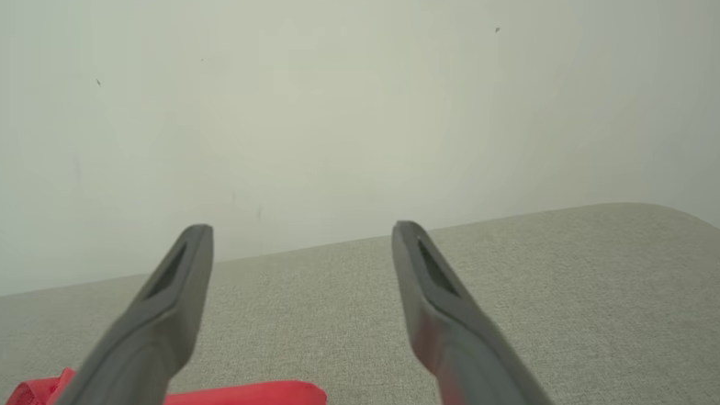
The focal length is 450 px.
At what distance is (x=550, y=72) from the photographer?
64.2 cm

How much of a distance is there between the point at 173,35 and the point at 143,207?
0.889ft

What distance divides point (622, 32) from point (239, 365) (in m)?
0.64

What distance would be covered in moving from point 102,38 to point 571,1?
25.56 inches

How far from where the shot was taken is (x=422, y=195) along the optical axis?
697mm

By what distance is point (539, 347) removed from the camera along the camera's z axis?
0.32 m

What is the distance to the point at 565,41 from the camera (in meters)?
0.63

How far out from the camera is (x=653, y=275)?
38.5 centimetres

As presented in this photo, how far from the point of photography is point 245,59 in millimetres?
621

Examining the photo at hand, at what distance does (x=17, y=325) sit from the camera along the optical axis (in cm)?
45.2

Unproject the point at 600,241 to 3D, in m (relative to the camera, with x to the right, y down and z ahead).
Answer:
(0.225, 0.037, 0.447)

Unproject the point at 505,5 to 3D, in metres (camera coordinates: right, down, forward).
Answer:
(0.193, -0.263, 0.612)

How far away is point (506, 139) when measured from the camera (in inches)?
26.45

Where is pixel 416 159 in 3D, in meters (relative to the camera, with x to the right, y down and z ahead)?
(0.082, -0.063, 0.677)

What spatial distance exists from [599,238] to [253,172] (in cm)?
45.7

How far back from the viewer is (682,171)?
0.69m

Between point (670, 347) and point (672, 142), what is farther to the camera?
point (672, 142)

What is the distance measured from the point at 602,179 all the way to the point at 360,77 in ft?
1.27

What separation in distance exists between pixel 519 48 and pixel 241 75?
38.8 centimetres

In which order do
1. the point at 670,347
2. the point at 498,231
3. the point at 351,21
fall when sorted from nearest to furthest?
the point at 670,347 → the point at 498,231 → the point at 351,21

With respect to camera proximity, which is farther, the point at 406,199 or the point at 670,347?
the point at 406,199

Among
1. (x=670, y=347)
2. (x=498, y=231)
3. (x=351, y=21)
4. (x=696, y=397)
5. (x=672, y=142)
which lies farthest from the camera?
(x=672, y=142)
